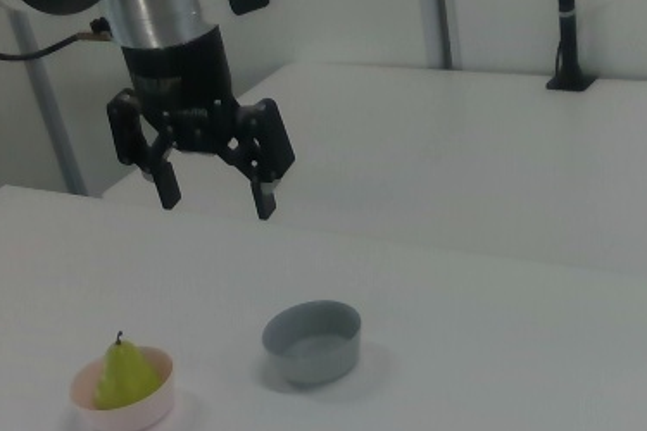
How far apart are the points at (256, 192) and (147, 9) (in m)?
0.18
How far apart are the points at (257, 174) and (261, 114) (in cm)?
5.6
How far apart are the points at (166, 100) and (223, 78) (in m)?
0.05
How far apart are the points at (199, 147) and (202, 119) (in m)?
0.03
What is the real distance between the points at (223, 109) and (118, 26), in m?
0.10
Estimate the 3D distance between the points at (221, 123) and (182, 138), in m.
0.04
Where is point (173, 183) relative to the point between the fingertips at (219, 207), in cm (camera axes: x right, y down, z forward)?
-4.2, -2.2, 0.7
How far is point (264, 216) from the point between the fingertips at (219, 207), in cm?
5.0
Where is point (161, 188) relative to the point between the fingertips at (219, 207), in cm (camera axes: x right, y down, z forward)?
-4.9, -1.5, -0.8
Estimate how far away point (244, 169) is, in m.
0.85
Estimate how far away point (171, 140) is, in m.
0.84
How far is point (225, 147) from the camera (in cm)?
83.4
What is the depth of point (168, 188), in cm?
90.1
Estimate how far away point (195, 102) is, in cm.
79.9
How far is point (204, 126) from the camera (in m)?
0.83
